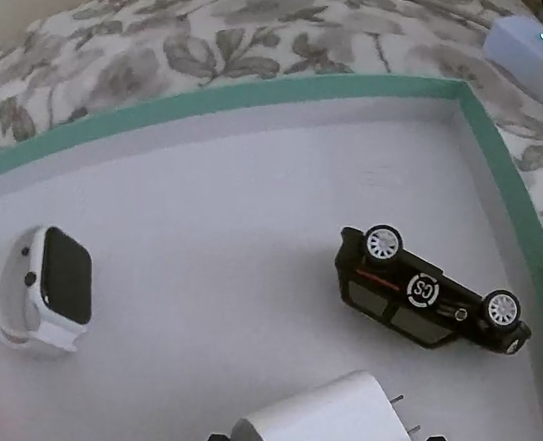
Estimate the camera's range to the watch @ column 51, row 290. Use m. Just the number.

0.133

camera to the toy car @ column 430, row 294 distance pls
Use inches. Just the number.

4.6

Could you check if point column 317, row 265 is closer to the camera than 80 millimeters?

Nope

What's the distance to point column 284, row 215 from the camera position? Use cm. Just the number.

17.4

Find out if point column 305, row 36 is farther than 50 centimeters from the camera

Nope

